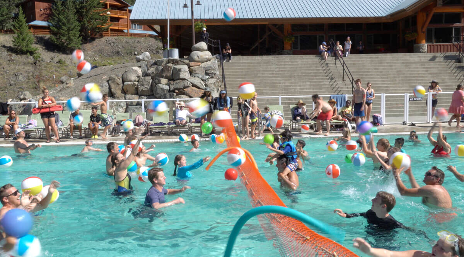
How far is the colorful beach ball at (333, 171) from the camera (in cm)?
780.5
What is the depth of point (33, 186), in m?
5.480
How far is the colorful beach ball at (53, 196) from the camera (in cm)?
566.4
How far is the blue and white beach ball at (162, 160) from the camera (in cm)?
825.8
